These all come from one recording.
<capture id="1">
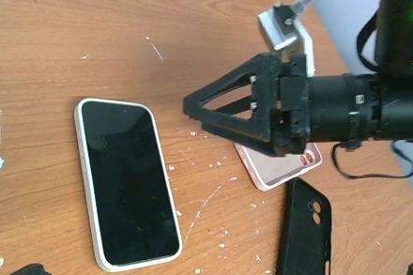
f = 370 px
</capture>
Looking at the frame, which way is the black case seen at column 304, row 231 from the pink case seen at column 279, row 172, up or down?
Down.
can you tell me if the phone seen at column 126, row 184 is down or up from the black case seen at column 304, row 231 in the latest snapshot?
Up.
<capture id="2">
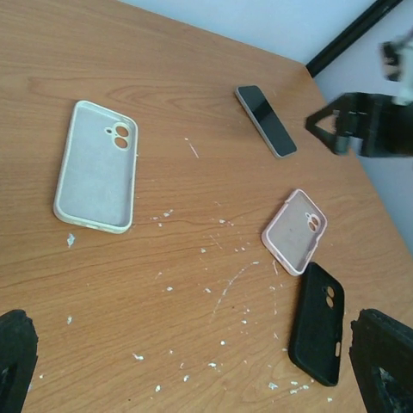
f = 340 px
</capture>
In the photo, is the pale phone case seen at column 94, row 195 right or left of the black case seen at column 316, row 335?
Left.
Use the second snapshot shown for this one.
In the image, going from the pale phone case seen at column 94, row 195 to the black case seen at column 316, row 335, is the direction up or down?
Down.
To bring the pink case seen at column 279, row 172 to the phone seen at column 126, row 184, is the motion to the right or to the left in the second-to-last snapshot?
Left.
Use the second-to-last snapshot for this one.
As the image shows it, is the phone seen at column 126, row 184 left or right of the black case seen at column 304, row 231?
Left.
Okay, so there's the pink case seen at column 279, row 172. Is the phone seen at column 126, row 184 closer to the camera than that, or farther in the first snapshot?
Closer.
